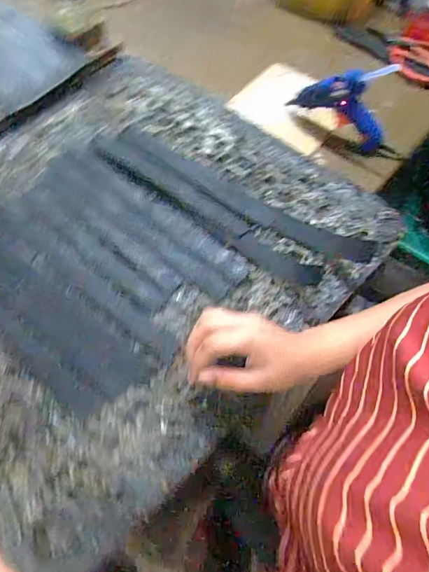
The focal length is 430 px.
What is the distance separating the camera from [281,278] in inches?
19.28

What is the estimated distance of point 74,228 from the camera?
0.529 meters

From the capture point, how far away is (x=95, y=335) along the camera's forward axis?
0.461 meters

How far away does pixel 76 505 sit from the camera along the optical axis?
37.5cm

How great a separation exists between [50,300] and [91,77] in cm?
38.7

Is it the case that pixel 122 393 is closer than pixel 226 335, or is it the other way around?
pixel 226 335

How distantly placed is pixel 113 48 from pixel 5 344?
49.9cm

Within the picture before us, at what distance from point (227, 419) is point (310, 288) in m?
0.174

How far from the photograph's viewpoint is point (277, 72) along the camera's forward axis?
0.665m

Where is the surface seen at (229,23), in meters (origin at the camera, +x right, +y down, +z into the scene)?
(0.031, -0.547, 0.895)

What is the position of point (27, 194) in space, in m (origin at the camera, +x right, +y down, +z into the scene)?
(-0.245, -0.119, 0.556)

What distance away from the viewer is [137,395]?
1.390ft

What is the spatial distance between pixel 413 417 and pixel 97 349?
31.1 centimetres

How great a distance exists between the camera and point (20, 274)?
1.618 feet

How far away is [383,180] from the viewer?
57.9 centimetres

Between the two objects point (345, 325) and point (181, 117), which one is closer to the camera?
point (345, 325)

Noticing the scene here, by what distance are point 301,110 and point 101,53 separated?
0.330 m

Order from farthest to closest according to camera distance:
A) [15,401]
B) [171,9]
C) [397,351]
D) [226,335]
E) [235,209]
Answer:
[171,9] > [235,209] > [15,401] > [226,335] > [397,351]

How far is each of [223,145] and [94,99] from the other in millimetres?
213

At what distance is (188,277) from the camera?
491 millimetres

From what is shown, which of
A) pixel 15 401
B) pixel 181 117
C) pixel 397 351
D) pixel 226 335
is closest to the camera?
pixel 397 351

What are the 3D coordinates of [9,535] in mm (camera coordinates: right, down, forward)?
(-177, 215, 364)

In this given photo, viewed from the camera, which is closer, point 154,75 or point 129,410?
point 129,410
